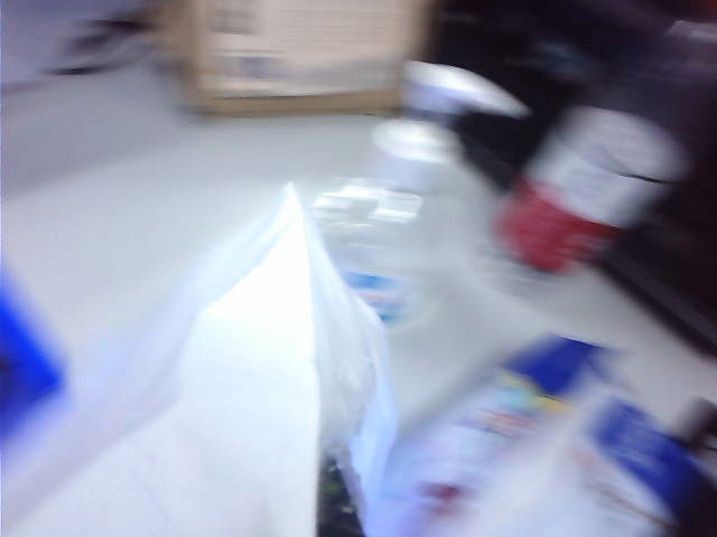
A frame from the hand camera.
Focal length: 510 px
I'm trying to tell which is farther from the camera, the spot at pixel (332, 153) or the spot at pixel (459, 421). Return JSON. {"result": "spot at pixel (332, 153)"}
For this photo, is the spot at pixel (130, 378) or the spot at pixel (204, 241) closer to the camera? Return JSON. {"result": "spot at pixel (130, 378)"}
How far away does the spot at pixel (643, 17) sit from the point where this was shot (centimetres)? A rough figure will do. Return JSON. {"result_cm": 37}
